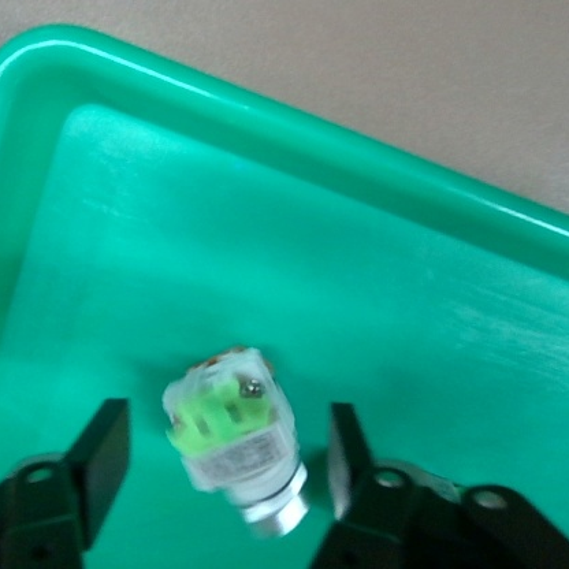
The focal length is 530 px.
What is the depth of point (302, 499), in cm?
18.4
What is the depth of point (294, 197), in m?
0.190
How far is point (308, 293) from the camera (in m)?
0.197
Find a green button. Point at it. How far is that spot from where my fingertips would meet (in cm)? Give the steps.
Where the fingertips would meet: pixel (228, 447), depth ≈ 16.4 cm
Green button: pixel (235, 435), depth ≈ 17.8 cm
Ahead = object depth - fingertip depth = 17.8 - 16.4 = 1.4 cm
Right of the fingertips ≈ 0.2 cm
Down from the fingertips ≈ 0.1 cm
Distance = √(ahead² + right² + down²) = √(1.4² + 0.2² + 0.1²) = 1.4 cm
